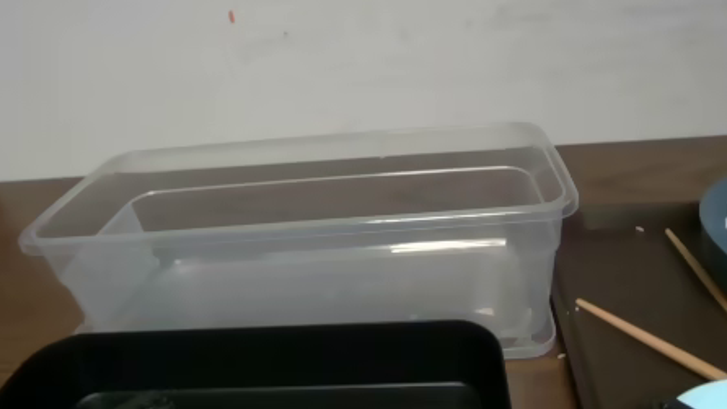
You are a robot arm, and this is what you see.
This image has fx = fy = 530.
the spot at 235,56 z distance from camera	0.588 metres
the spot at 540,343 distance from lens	0.317 metres
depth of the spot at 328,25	0.565 metres
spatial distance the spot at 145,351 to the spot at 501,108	0.436 metres
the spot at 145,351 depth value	0.320 metres
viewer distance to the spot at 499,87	0.578 metres
